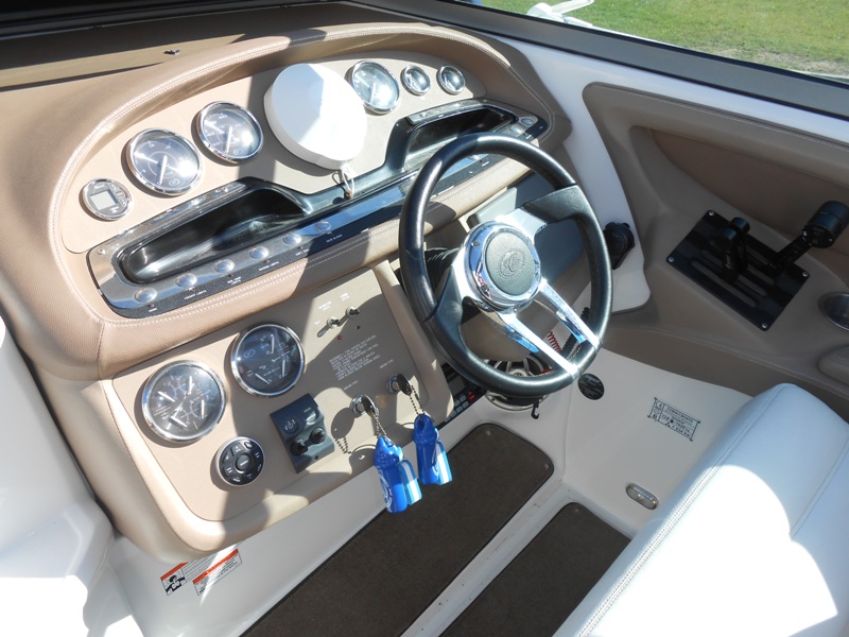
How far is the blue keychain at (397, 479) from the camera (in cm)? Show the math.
Edge pixels: (382, 435), (404, 511)
True span ≈ 11.4 cm
Apparent span = √((404 − 382)² + (511 − 435)²) = 79 px
Focal length ≈ 640 px
Depth = focal length × true span / apparent span = 640 × 11.4 / 79 = 92.4 cm
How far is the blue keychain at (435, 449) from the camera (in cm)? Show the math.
Edge pixels: (420, 413), (439, 485)
True span ≈ 11.3 cm
Apparent span = √((439 − 420)² + (485 − 413)²) = 74 px
Depth = focal length × true span / apparent span = 640 × 11.3 / 74 = 97.7 cm
